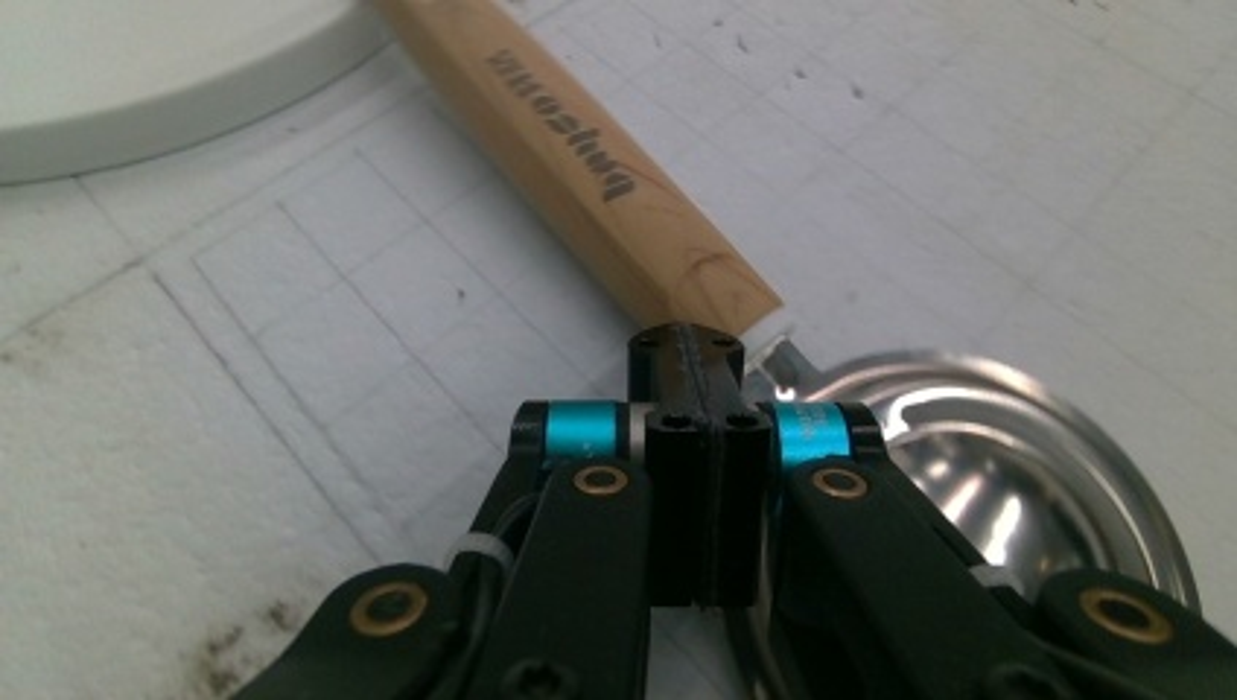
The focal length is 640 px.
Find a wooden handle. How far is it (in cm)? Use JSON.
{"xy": [619, 214], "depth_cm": 11.4}
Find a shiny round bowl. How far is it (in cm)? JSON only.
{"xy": [1034, 482], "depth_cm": 11.0}
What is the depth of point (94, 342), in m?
0.12
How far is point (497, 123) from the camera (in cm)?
12.8
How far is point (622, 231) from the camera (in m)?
0.11
